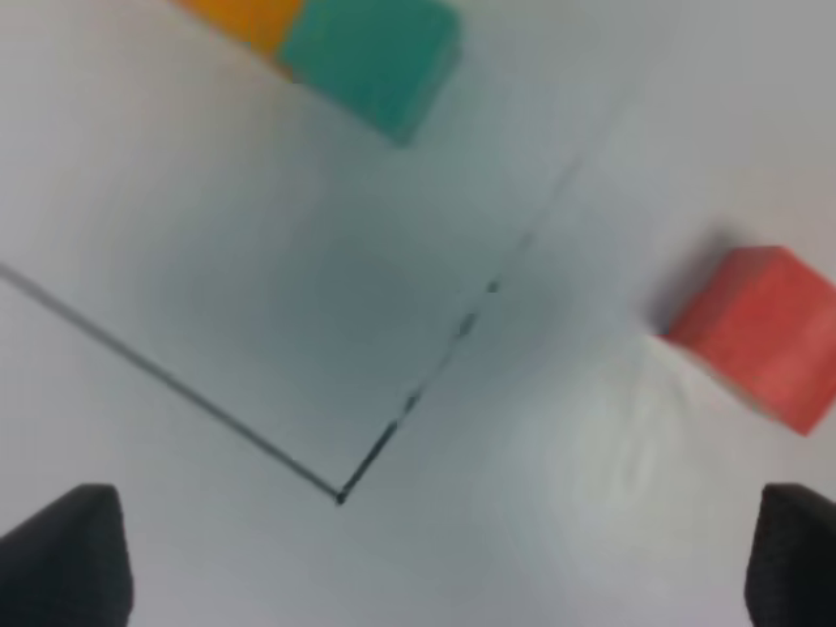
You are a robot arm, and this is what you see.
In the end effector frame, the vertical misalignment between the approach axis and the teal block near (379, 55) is 0.055 m up.
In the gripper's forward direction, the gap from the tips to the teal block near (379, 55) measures 0.149 m.
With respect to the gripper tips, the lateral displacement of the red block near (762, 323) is 0.096 m to the right.
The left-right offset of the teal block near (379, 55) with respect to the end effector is 0.016 m to the left.
